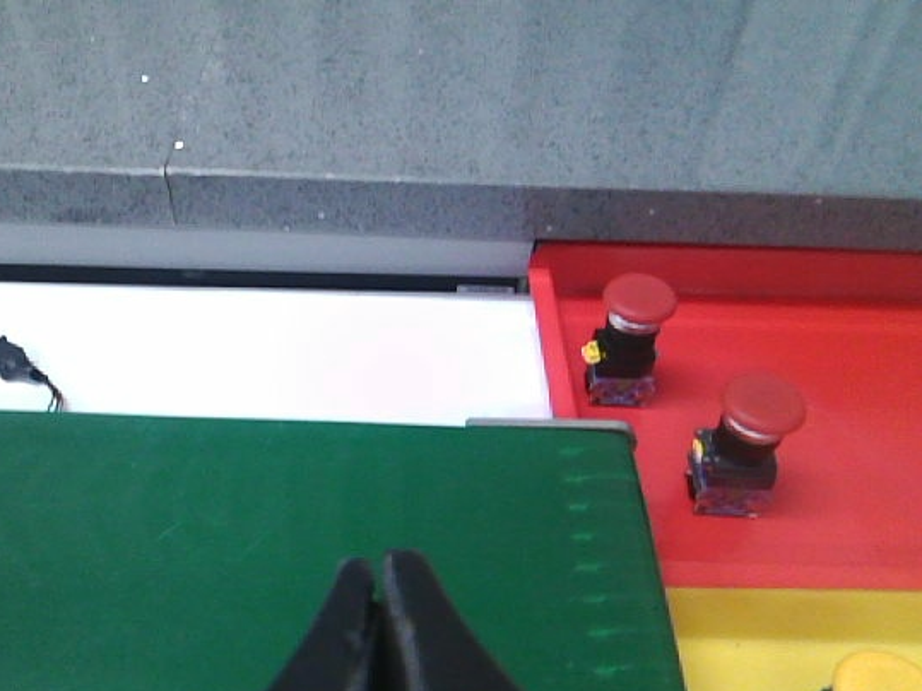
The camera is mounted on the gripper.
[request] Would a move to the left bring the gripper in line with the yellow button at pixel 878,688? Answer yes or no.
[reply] No.
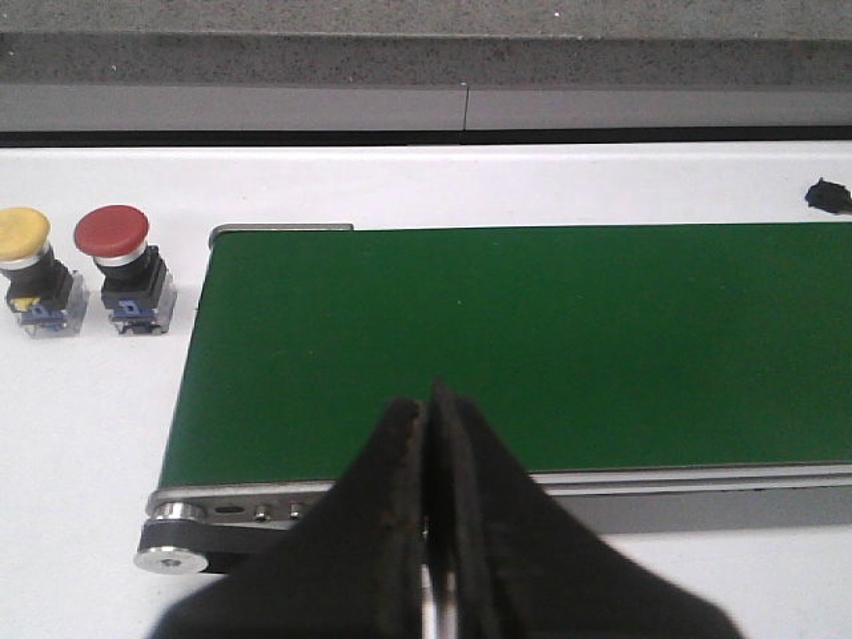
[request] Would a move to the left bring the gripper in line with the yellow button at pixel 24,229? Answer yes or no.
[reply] Yes.
